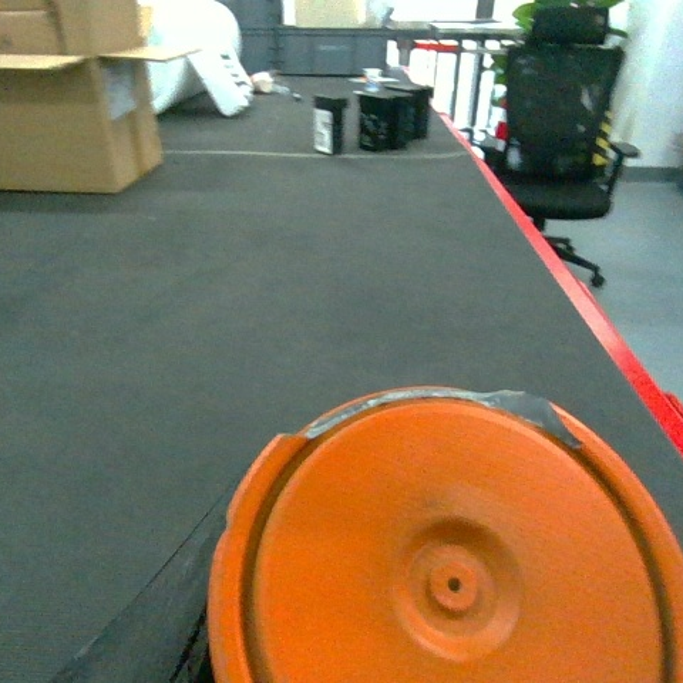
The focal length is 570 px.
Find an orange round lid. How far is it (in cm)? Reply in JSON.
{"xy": [438, 534], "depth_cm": 6.9}
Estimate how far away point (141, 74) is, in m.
1.188
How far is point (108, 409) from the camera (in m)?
0.549
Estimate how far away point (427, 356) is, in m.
0.635
